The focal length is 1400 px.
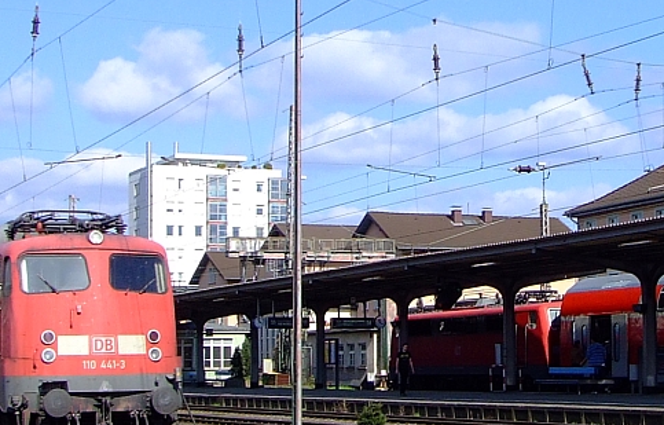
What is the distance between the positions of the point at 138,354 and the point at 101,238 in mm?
1820

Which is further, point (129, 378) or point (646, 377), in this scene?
point (646, 377)

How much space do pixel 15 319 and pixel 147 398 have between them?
2201mm

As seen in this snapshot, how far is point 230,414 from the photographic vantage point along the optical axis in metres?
38.6

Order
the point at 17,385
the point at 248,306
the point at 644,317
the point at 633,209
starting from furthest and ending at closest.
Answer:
the point at 633,209 → the point at 248,306 → the point at 644,317 → the point at 17,385

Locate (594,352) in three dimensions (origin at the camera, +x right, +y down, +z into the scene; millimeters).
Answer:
(8230, 4396, 43933)

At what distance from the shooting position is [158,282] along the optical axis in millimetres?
21535

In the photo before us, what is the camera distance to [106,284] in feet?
68.5

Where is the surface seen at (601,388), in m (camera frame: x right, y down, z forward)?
(8.47, 5.53, 44.09)

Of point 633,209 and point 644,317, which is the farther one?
point 633,209

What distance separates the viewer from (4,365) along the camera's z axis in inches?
807

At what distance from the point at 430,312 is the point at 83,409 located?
3491cm

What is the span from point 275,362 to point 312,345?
5.66m

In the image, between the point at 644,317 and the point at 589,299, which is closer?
the point at 644,317

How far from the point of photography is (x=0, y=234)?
22.8m

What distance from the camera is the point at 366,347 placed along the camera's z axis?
72544 millimetres

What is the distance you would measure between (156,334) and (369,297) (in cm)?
2919

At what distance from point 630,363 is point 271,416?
11539 mm

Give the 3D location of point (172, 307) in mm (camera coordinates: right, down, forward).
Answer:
(-2455, 1459, 21856)

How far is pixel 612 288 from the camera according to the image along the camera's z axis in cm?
4318

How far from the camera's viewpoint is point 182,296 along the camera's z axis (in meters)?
55.8

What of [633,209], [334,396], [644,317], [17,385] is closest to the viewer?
[17,385]

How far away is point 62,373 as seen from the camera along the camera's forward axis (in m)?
20.2
